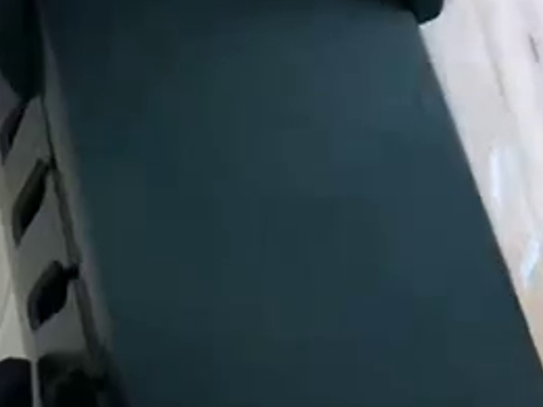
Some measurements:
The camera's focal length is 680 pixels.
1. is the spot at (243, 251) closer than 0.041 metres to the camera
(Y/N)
N
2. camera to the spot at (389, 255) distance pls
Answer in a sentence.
From where the picture was taken, the spot at (389, 255) is about 0.082 metres away.
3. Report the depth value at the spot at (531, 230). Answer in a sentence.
The z-distance from the camera to the spot at (531, 230) is 0.180 metres.
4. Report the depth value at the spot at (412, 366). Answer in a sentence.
The camera is separated from the spot at (412, 366) by 0.078 metres.
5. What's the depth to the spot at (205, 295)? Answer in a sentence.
The camera depth at the spot at (205, 295) is 0.074 metres.
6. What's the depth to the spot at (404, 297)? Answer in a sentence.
The picture puts the spot at (404, 297) at a depth of 0.081 metres.
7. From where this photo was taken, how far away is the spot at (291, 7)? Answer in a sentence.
The range from the camera to the spot at (291, 7) is 0.091 metres.
